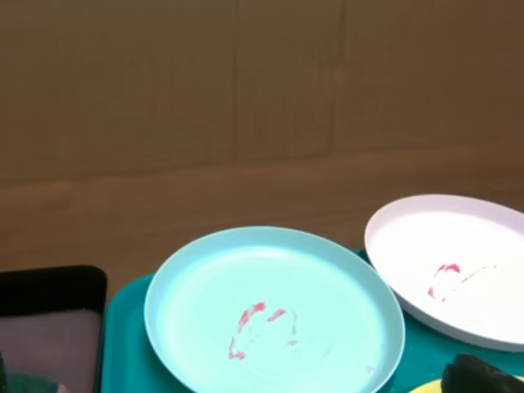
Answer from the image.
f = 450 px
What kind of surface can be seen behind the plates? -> Behind the plates is a plain brown surface that looks like wood.
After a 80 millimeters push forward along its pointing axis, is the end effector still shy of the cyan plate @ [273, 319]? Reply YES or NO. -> YES
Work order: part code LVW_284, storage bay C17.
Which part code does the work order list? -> LVW_284
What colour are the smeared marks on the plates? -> The smeared marks are pinkish red.
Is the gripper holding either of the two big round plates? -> No, it doesn't appear to be.
